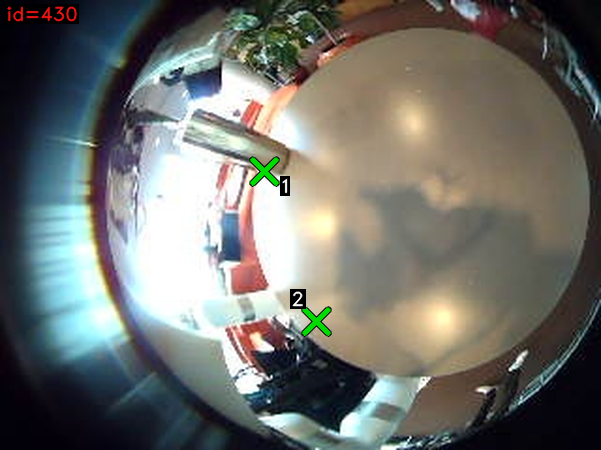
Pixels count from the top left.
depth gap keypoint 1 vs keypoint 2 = 10 centimeters.
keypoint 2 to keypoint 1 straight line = 38 centimeters.
